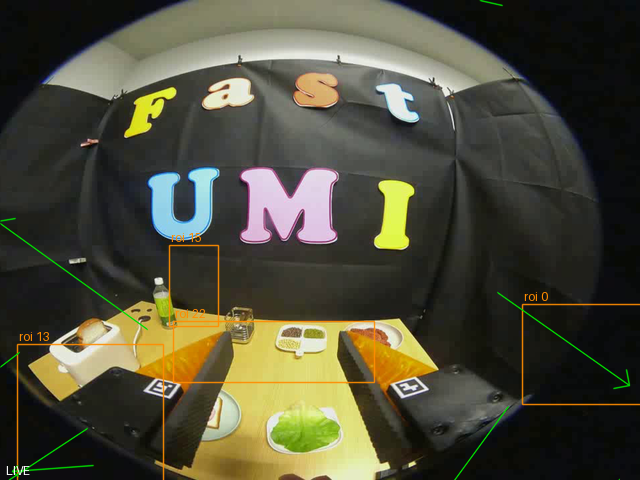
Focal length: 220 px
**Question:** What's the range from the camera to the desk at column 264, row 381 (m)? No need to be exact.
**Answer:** 0.41

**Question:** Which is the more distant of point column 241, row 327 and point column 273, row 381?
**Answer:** point column 241, row 327

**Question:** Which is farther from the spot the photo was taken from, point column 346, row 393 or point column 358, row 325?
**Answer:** point column 358, row 325

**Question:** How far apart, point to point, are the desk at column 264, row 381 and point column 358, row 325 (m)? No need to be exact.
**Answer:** 0.39

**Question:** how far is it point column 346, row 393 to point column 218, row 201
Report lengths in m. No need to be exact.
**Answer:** 0.81

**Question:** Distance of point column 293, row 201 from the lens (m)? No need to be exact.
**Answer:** 0.77

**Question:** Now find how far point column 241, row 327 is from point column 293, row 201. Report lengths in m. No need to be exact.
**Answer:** 0.52

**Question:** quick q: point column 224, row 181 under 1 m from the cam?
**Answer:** Yes

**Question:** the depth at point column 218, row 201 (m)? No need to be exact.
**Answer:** 0.74

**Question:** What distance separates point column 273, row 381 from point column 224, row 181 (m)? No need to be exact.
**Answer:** 0.77

